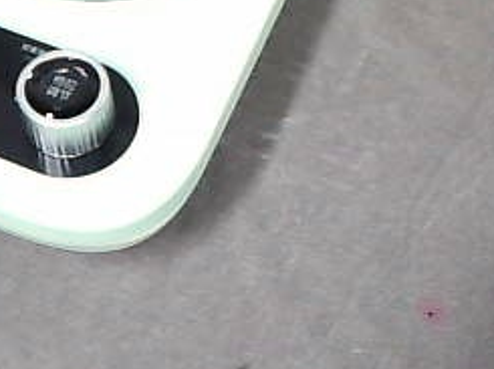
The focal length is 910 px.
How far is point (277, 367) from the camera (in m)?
0.341
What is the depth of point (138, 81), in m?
0.336
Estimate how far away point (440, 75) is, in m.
0.400
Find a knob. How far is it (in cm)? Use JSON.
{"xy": [63, 87], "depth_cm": 31.4}
